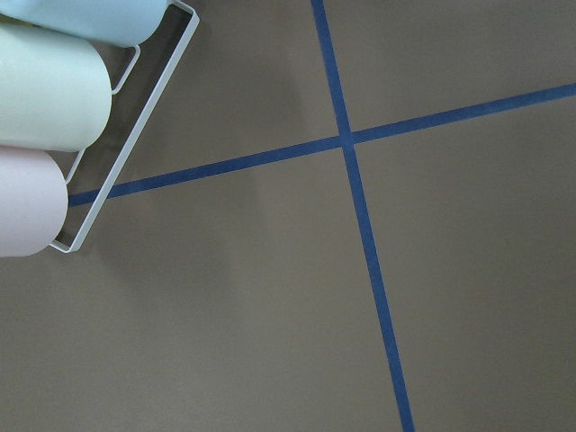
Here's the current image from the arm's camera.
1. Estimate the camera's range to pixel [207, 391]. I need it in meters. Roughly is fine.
Roughly 0.36 m from the viewpoint.
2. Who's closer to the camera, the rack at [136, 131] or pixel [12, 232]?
It's pixel [12, 232].
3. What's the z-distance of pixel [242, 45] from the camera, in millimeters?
About 349 mm.
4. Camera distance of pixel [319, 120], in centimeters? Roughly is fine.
35 cm from the camera.
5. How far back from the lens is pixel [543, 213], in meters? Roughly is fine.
Maybe 0.34 m.
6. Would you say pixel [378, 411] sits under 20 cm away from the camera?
no
